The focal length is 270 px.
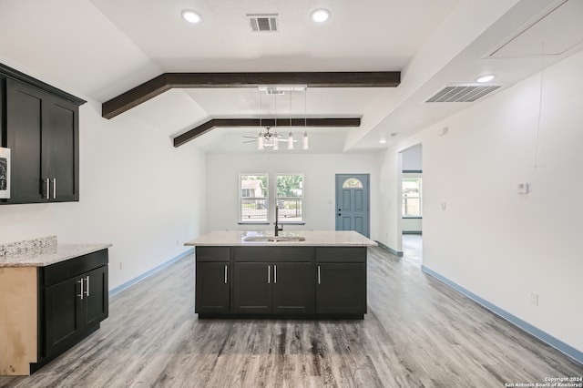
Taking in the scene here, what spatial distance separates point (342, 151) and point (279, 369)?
21.7 feet

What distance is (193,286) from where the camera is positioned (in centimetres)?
439

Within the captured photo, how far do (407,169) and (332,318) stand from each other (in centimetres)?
804

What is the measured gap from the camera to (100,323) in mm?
3072

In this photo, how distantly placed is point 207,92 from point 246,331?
11.8 feet

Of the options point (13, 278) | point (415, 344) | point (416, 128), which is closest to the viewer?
point (13, 278)

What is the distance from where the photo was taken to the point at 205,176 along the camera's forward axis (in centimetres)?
829

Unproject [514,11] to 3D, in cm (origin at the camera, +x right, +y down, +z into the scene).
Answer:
(142, -117, 174)

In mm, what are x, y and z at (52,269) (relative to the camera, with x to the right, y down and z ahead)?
(-2038, 640, 2318)

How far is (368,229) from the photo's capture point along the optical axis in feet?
27.0

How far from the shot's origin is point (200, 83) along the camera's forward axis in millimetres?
3570

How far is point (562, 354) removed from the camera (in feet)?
8.07

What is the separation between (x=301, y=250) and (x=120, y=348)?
79.3 inches

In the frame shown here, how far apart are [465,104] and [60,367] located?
528 cm

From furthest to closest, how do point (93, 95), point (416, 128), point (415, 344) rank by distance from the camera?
point (416, 128) → point (93, 95) → point (415, 344)

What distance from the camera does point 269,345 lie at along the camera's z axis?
2648mm

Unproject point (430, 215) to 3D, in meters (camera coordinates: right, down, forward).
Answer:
(2.57, 0.40, 5.02)

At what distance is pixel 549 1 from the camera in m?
1.66

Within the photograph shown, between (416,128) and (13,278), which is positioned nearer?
(13,278)

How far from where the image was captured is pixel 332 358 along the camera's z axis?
2.44m

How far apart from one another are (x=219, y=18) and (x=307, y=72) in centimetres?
137

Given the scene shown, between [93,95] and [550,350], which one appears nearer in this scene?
[550,350]

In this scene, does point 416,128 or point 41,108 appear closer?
point 41,108
